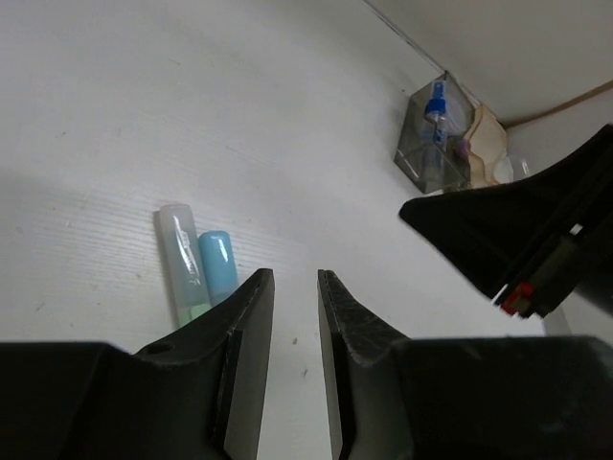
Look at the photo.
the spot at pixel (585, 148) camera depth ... 163 mm
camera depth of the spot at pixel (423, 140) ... 474 mm
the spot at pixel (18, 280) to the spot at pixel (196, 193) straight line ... 126 mm
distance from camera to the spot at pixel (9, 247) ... 204 mm
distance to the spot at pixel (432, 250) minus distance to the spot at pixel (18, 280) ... 290 mm
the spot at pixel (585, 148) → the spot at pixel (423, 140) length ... 323 mm
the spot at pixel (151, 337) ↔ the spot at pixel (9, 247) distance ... 94 mm
